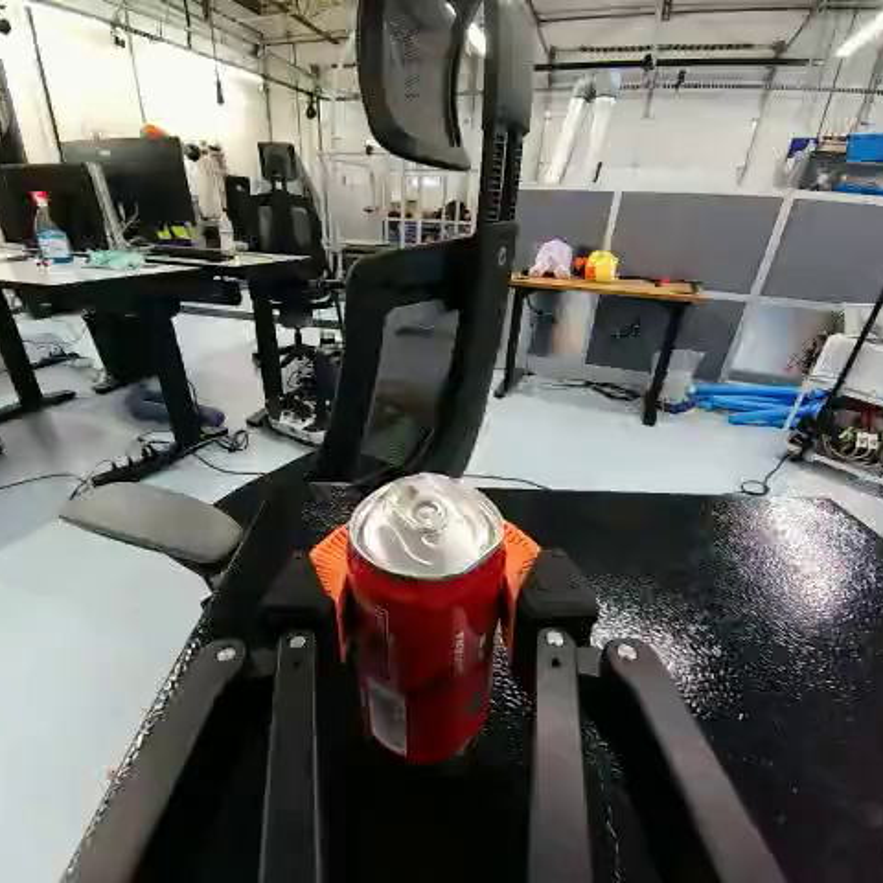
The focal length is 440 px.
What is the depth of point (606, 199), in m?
2.392
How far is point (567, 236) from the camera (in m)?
2.542
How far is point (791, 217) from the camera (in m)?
2.231
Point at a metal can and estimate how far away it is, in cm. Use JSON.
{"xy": [427, 556], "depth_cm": 13.9}
